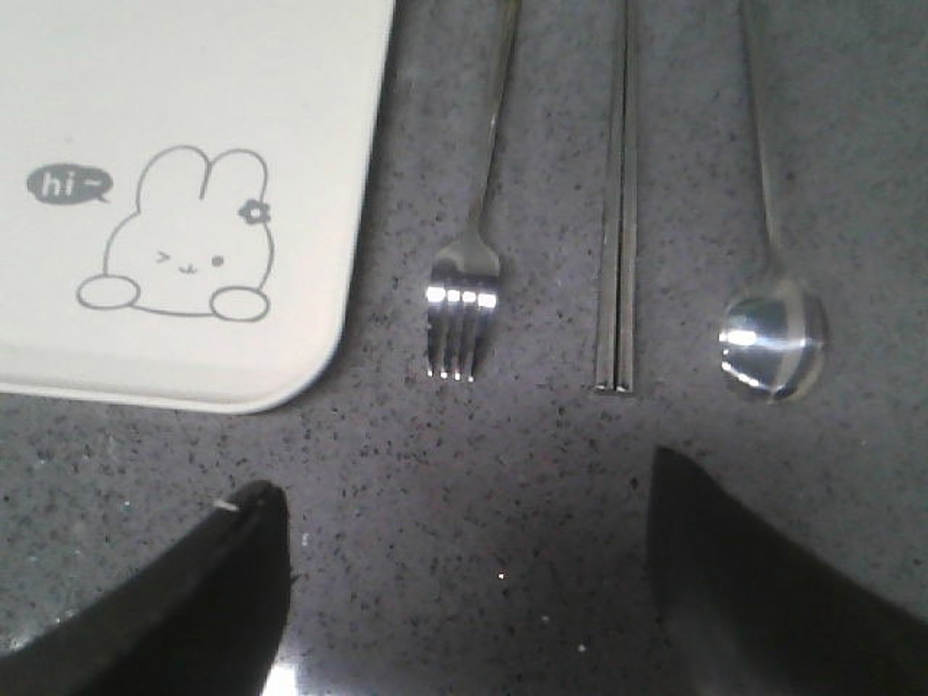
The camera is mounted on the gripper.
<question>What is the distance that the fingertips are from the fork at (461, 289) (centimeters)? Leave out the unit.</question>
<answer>14.6</answer>
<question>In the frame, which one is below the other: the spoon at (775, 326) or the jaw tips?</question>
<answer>The jaw tips.</answer>
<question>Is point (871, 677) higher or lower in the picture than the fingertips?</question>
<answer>Lower.</answer>
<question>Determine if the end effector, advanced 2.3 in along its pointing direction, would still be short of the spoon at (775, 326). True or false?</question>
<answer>True.</answer>
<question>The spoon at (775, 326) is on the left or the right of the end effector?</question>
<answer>right</answer>
